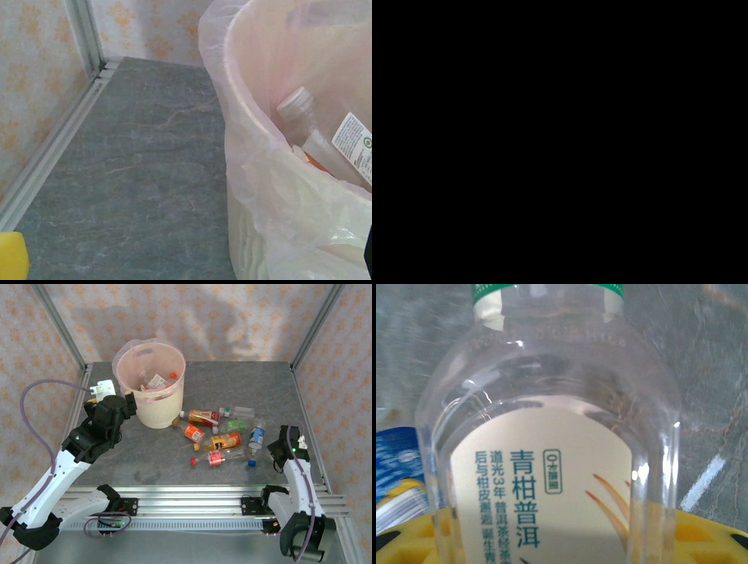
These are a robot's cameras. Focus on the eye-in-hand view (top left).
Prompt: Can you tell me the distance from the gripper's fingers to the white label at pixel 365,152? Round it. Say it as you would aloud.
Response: Thirteen inches

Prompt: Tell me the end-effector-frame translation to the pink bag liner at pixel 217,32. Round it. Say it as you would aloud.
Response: One inch right, one inch up and seven inches forward

